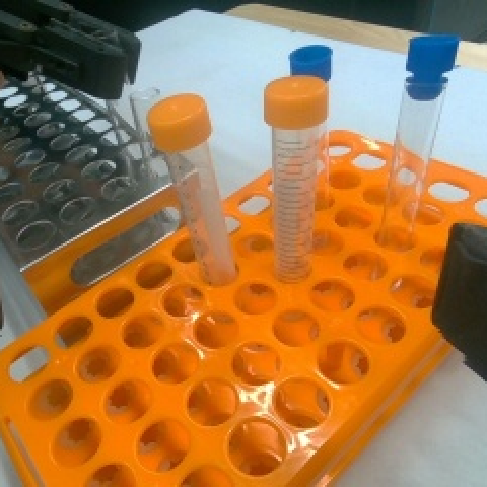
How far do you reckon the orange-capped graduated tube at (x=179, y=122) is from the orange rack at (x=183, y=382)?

9.4 cm

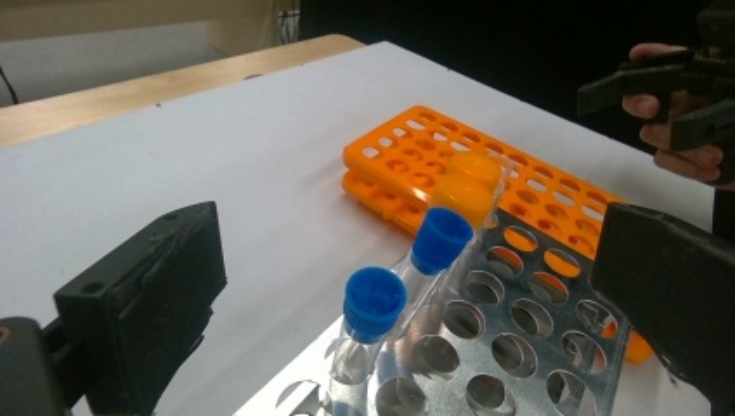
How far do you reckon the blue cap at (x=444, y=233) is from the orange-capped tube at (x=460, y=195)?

1.7 cm

